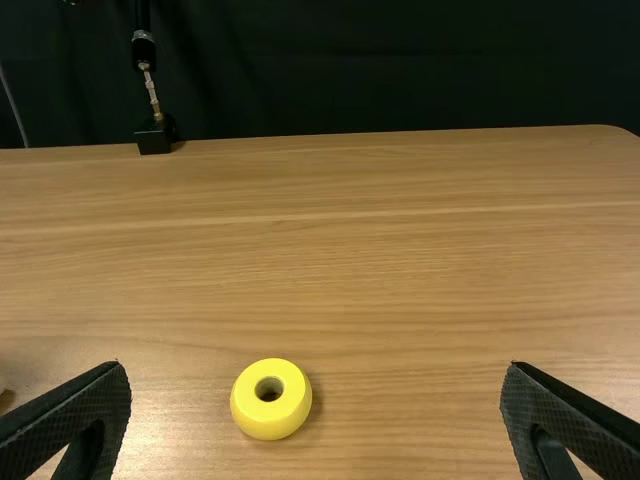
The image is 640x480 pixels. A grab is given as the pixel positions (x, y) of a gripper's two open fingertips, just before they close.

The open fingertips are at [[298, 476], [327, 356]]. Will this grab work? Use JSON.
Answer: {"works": false, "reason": "slips"}

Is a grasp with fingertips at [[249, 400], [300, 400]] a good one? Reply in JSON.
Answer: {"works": false, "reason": "too_narrow"}

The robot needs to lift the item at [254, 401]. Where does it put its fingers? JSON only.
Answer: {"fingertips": [[216, 419], [327, 391]]}

